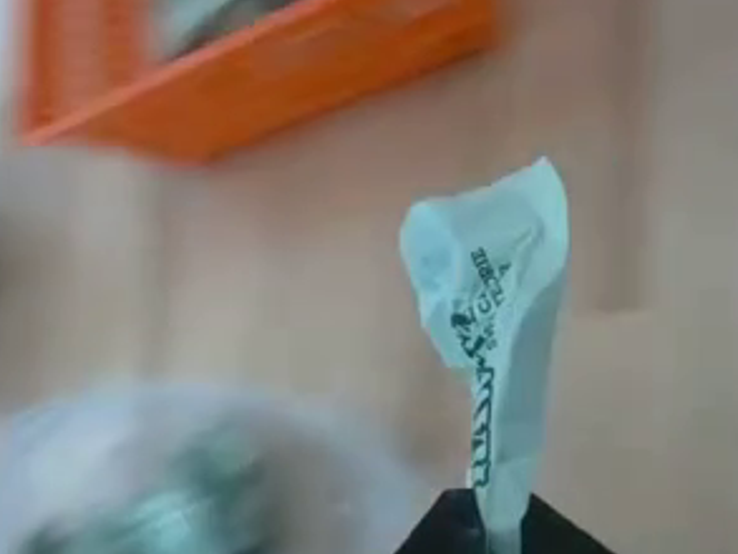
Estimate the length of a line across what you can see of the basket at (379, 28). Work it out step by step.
True span ≈ 14.4 cm
Edge pixels: (28, 42), (492, 42)
Span in the image = 492 - 28 = 464 px
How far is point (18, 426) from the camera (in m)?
0.313
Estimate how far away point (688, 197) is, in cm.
20.3
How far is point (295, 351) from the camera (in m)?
0.254
